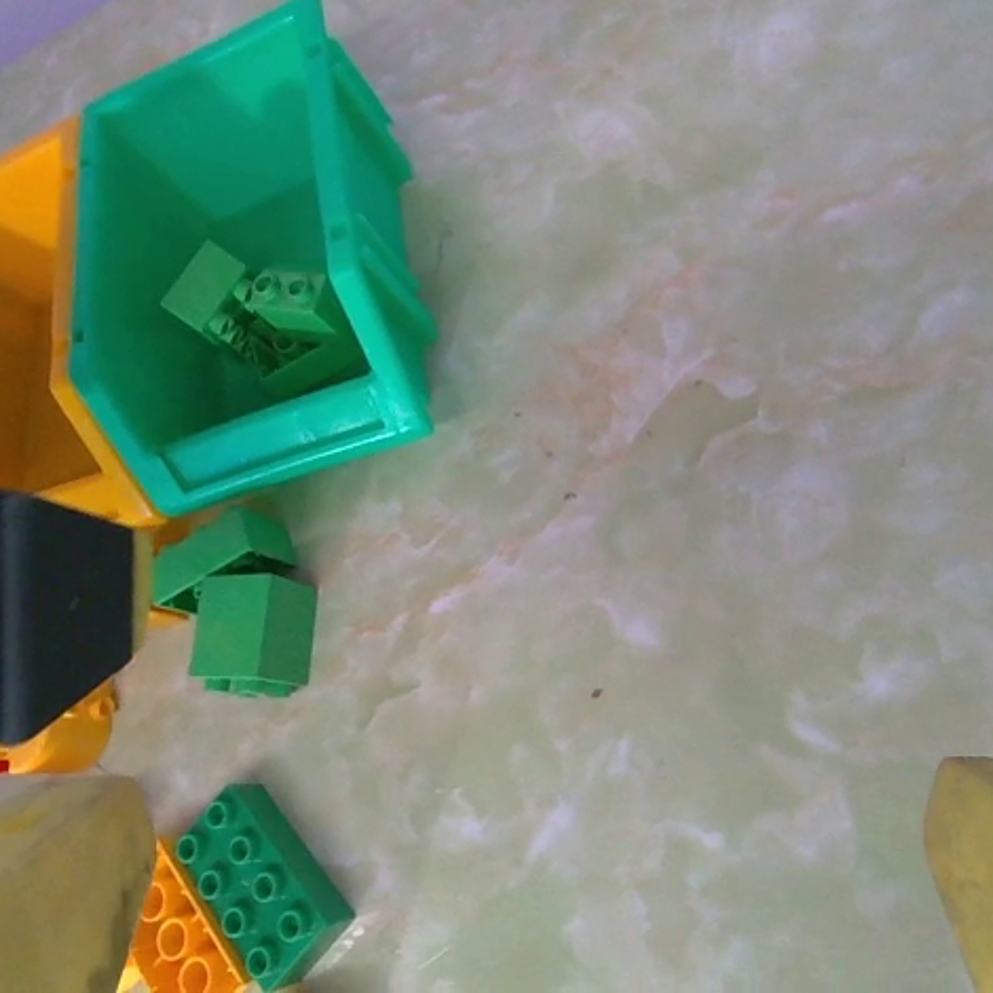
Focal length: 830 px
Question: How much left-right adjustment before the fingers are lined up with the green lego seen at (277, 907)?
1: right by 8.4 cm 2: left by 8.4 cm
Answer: 2

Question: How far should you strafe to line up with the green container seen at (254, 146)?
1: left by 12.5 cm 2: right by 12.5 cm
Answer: 1

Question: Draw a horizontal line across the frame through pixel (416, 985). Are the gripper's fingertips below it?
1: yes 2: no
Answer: 2

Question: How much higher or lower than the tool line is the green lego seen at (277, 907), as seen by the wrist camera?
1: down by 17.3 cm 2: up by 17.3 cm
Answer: 1

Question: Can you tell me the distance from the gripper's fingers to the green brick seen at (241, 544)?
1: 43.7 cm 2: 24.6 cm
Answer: 2

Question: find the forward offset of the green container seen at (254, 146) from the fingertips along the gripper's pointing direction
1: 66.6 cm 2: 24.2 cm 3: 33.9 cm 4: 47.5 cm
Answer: 3

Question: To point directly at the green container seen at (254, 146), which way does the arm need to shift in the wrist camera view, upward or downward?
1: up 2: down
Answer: 1

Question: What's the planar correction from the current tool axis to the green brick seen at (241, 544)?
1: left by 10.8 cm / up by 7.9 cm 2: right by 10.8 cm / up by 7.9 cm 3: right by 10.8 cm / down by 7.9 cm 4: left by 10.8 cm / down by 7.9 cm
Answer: 4

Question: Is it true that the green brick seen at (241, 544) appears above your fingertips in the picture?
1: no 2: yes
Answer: 2

